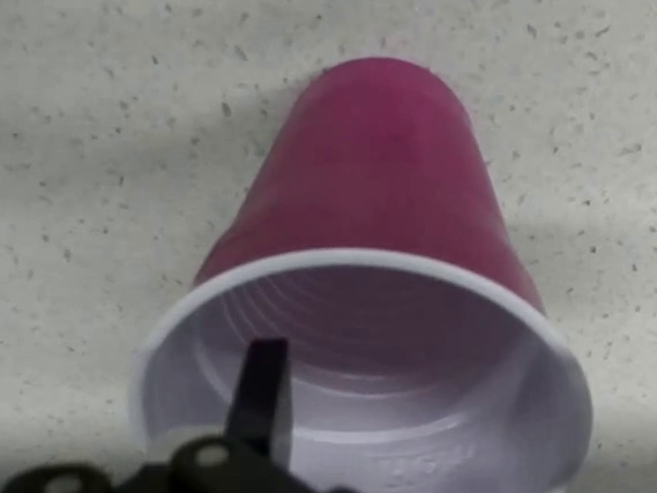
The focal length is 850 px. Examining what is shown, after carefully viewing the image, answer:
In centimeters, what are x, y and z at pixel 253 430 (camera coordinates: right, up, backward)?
(-1.1, -2.7, -12.6)

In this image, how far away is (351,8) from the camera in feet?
0.78

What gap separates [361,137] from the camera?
0.18m

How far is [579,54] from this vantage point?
9.46 inches

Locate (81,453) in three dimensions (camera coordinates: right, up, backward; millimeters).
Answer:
(-101, -85, -348)

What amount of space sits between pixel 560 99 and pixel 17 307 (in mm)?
201

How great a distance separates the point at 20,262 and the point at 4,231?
1.3cm

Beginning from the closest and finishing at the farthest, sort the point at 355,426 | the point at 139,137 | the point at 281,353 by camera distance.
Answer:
the point at 281,353 < the point at 355,426 < the point at 139,137

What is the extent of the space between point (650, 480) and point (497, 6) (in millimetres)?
212

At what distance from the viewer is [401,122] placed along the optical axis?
19.0cm

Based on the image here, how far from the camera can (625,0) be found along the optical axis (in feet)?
0.76

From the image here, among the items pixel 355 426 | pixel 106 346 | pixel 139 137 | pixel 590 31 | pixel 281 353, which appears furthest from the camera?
pixel 106 346

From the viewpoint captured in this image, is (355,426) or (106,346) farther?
(106,346)

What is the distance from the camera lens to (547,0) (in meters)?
0.23

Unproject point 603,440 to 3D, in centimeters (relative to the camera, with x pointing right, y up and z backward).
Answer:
(10.9, -7.7, -32.9)

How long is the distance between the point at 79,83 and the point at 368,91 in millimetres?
99

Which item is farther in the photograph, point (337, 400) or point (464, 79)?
point (464, 79)

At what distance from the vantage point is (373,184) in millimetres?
153

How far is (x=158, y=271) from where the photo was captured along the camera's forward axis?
29.7 cm

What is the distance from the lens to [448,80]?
248 mm

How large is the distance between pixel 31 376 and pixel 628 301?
22.3 cm

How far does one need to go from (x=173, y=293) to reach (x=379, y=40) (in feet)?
0.39

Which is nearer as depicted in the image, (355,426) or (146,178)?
(355,426)
